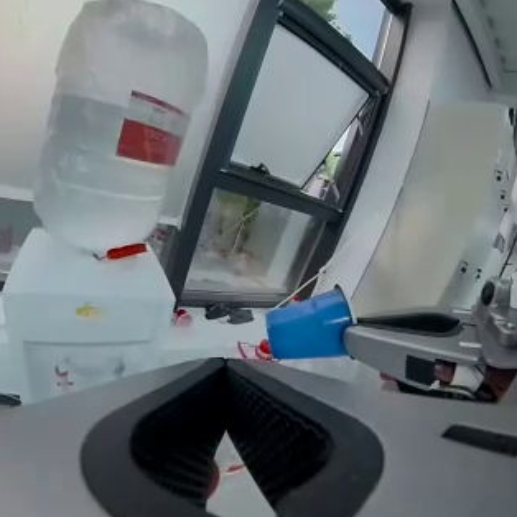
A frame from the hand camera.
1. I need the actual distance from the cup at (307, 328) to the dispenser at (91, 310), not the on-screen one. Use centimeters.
34.4 centimeters
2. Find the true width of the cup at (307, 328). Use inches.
2.1 inches
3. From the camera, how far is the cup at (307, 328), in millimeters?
203 millimeters
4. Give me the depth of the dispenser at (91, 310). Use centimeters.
37.1 centimeters
